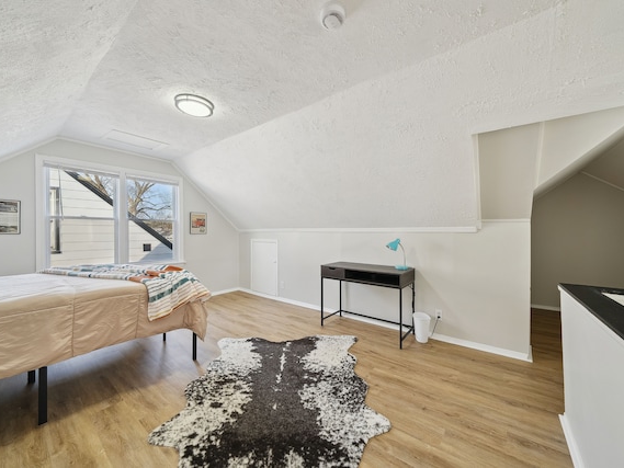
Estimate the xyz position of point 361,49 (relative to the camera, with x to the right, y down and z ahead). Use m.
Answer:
(0.32, -1.19, 1.60)

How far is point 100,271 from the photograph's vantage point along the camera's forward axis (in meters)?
2.57

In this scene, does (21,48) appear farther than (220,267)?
No

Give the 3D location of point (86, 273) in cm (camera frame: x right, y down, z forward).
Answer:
(-219, 38, 248)

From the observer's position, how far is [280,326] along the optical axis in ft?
11.1

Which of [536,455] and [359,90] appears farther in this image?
[359,90]

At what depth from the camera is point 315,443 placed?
4.84ft

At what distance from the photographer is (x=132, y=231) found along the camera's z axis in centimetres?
415

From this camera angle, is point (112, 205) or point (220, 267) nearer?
point (112, 205)

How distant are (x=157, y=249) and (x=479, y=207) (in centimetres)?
488

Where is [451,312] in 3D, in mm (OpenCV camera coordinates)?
(1641, 930, 2873)

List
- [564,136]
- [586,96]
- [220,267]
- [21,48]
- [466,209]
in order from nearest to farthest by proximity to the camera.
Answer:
[21,48] → [586,96] → [564,136] → [466,209] → [220,267]

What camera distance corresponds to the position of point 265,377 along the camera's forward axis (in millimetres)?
2180

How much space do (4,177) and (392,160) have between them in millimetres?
4470

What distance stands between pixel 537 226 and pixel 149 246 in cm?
652

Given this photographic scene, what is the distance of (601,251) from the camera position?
11.6 feet

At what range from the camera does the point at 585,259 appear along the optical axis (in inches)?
144

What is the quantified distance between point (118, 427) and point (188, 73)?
8.27ft

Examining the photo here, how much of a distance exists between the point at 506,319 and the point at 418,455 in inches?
73.1

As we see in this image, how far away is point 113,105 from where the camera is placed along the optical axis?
250 cm

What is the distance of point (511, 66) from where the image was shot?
1508 mm

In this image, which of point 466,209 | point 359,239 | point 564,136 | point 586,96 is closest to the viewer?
point 586,96

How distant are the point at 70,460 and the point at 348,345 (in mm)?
2196
